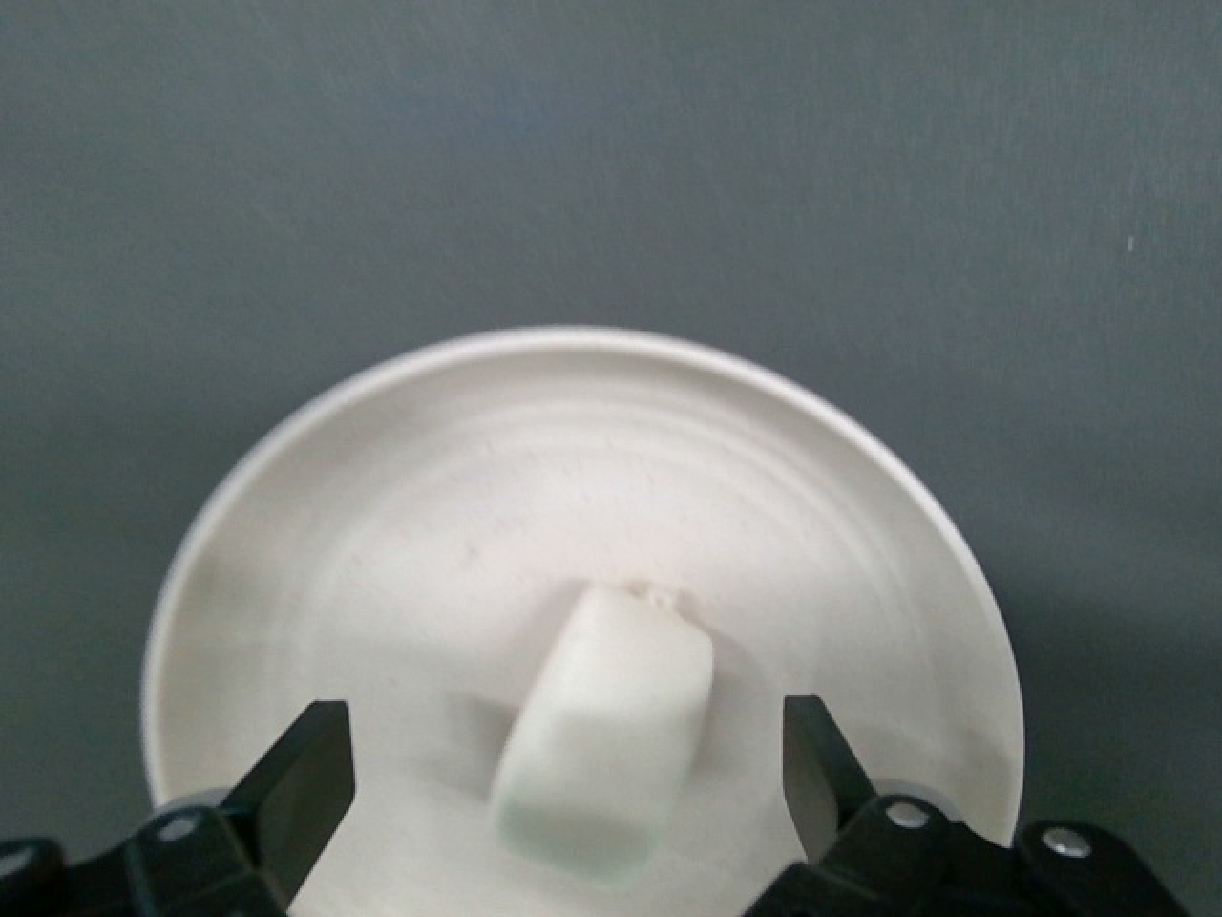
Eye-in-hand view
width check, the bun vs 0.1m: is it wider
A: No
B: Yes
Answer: A
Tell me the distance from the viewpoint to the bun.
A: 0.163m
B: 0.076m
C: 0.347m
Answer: A
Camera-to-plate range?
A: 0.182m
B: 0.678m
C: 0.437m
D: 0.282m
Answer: A
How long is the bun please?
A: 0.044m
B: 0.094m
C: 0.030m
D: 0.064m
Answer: D
